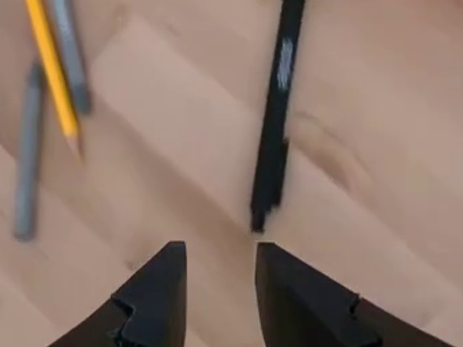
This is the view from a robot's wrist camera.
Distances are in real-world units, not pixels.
How long would a straight line from point column 313, row 302 to point column 310, row 62 be? No need to be exact.

Best guess: 0.15 metres.

depth from camera for point column 192, row 119
No need to be exact.

It's 0.20 metres away.

Given 0.4 metres, is point column 407, row 36 nearer the camera than that? Answer yes or no.

Yes.

Find the real distance, not the image one, between point column 179, row 163 and point column 440, row 255. No need to be exact.

It's about 0.12 metres.

